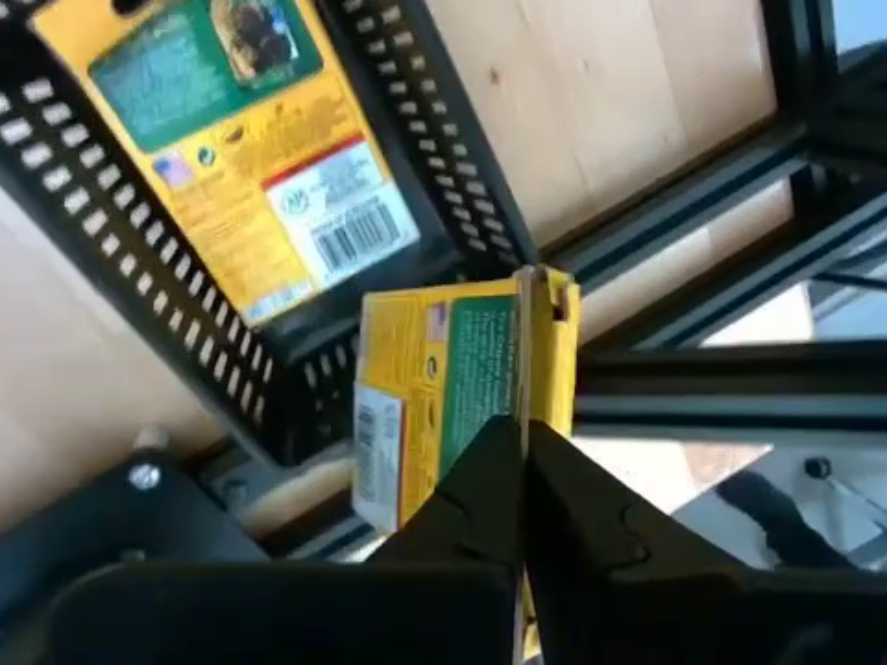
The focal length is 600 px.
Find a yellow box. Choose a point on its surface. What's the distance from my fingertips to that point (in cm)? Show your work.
Where the fingertips would meet: pixel (510, 443), depth ≈ 11.0 cm
Yellow box: pixel (209, 74), depth ≈ 19.1 cm
Ahead = object depth - fingertip depth = 19.1 - 11.0 = 8.1 cm
Right of the fingertips ≈ -8.9 cm
Down from the fingertips ≈ -10.4 cm
Total distance = √(ahead² + right² + down²) = √(8.1² + (-8.9)² + (-10.4)²) = 15.9 cm
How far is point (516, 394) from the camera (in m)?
0.10
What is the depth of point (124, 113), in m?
0.19
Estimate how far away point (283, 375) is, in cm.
23.9
